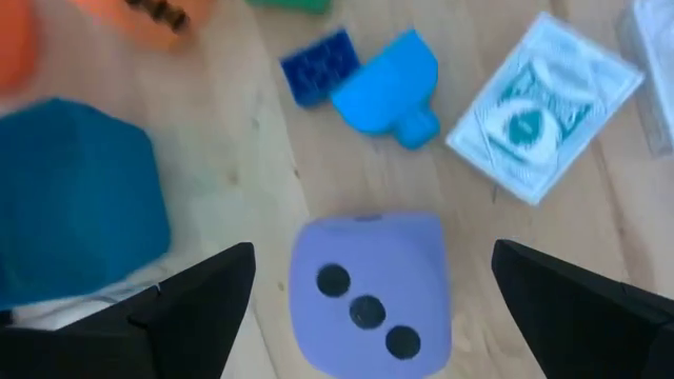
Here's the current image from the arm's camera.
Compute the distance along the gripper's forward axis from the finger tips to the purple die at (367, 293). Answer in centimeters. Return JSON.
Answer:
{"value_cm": 3.8}
